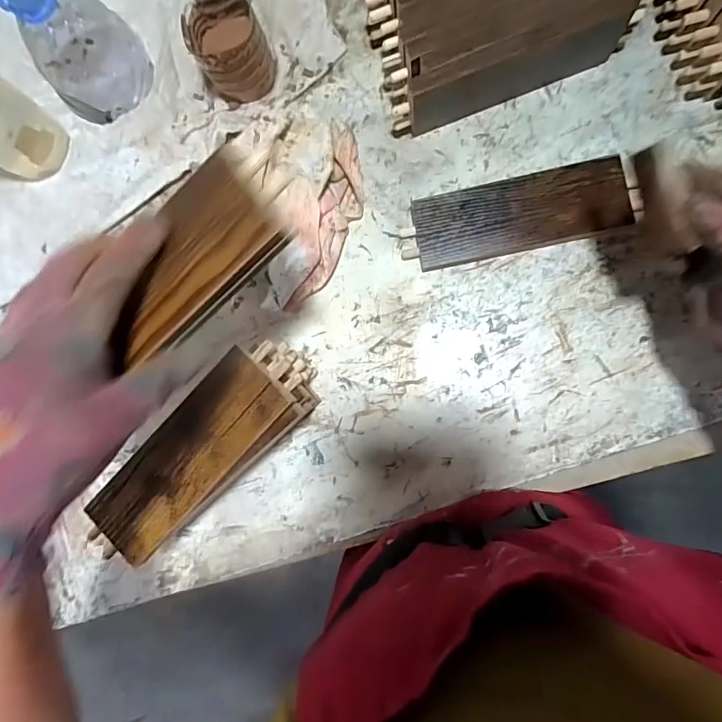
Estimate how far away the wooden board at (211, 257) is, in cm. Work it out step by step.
Edge pixels: (269, 198), (111, 358)
Physical size ≈ 12.1 cm
Size in pixels = √((269 − 111)² + (358 − 198)²) = 225 px
Focal length ≈ 460 px
Depth = focal length × physical size / size in pixels = 460 × 12.1 / 225 = 24.7 cm
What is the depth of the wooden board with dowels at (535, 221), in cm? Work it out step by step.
Edge pixels: (414, 237), (629, 190)
Physical size ≈ 19.6 cm
Size in pixels = √((629 − 414)² + (237 − 190)²) = 220 px
Depth = focal length × physical size / size in pixels = 460 × 19.6 / 220 = 41.0 cm
